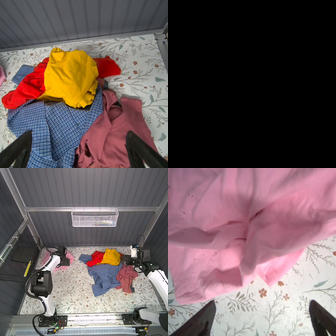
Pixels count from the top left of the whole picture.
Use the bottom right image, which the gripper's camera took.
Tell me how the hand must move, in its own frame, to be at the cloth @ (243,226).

Left: 1.1 inches, up: 2.0 inches and forward: 4.1 inches.

